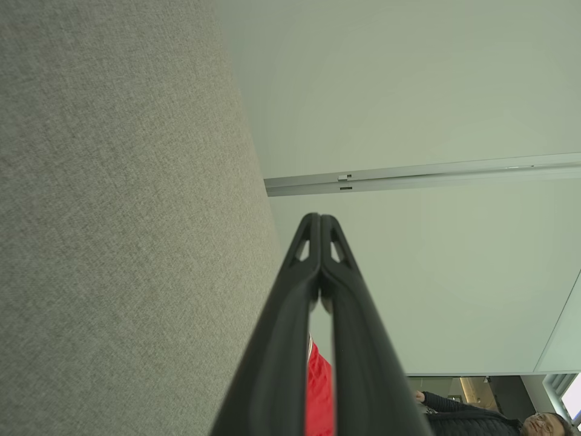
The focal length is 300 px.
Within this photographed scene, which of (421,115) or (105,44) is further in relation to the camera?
(421,115)

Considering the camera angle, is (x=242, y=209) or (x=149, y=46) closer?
(x=149, y=46)

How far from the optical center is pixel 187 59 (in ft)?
0.828

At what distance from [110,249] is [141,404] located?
10.2cm

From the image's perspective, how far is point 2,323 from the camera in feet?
0.408

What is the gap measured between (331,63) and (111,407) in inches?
27.14

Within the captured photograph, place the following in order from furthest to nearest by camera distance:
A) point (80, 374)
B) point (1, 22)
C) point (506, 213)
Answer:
point (506, 213)
point (80, 374)
point (1, 22)

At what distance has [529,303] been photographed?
3.286 feet

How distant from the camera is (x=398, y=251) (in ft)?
3.013

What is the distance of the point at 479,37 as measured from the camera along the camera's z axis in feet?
1.909

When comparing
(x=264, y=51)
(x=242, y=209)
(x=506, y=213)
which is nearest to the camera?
(x=242, y=209)

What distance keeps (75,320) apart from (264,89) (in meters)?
0.654

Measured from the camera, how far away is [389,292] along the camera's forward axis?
102.2 centimetres

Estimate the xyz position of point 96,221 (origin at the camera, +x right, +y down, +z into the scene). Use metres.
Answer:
(-0.105, 0.002, 0.166)

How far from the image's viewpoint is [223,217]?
0.300 metres

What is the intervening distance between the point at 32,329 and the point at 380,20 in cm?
72.0

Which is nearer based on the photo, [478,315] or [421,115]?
[421,115]

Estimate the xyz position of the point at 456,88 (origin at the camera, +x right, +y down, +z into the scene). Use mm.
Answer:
(387, -301, 647)

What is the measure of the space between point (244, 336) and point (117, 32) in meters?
0.295

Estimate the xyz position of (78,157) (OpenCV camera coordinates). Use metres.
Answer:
(-0.109, -0.031, 0.157)

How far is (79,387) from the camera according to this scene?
15.5 cm

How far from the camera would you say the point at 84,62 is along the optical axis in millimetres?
159

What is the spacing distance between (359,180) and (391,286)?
42.3 cm
